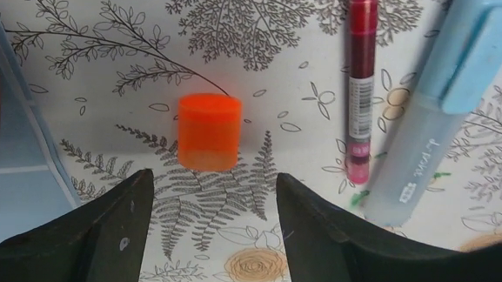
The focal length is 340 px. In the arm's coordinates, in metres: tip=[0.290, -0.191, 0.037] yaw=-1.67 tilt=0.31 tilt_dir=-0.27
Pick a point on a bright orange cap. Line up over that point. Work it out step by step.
Bright orange cap: pixel (209, 134)
Going straight down, the gripper lands at: (213, 173)
Offset right in the picture ≈ -0.001 m
Offset up in the picture ≈ 0.021 m
Picture right, in the arm's axes = (cos(yaw), sin(yaw)) = (cos(-1.67), sin(-1.67)) = (-0.099, -0.995)
Picture up, in the arm's axes = (-sin(yaw), cos(yaw)) = (0.995, -0.099)
Move = offset right × picture right + offset up × picture up = -0.001 × (-0.099, -0.995) + 0.021 × (0.995, -0.099) = (0.021, -0.001) m
Goal = tip + move = (0.290, -0.191) + (0.021, -0.001) = (0.311, -0.192) m
Distance to move = √(0.021² + (-0.001)²) = 0.021 m
Lined up before the move (within 0.02 m)? 0.021 ≥ 0.02, so no
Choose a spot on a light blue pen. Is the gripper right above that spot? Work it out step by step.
Light blue pen: pixel (464, 61)
Going straight down, the gripper lands at: (213, 173)
Offset right in the picture ≈ 0.090 m
Offset up in the picture ≈ 0.054 m
Picture right, in the arm's axes = (cos(yaw), sin(yaw)) = (cos(-1.67), sin(-1.67)) = (-0.099, -0.995)
Picture up, in the arm's axes = (-sin(yaw), cos(yaw)) = (0.995, -0.099)
Move = offset right × picture right + offset up × picture up = 0.090 × (-0.099, -0.995) + 0.054 × (0.995, -0.099) = (0.045, -0.095) m
Goal = tip + move = (0.290, -0.191) + (0.045, -0.095) = (0.335, -0.286) m
Distance to move = √(0.045² + (-0.095)²) = 0.105 m
Lined up (within 0.02 m)? 0.105 ≥ 0.02, so no
